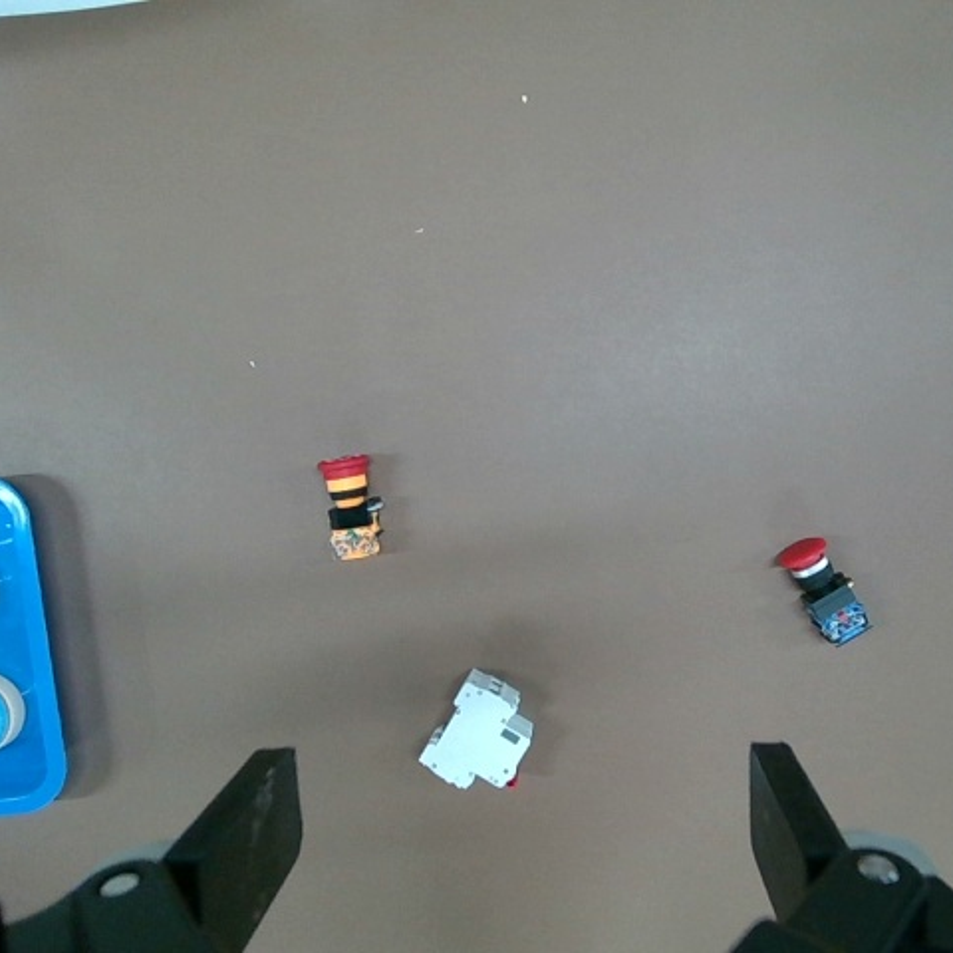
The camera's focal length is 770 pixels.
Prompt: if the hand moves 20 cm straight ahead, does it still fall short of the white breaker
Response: yes

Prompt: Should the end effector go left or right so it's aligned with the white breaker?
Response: left

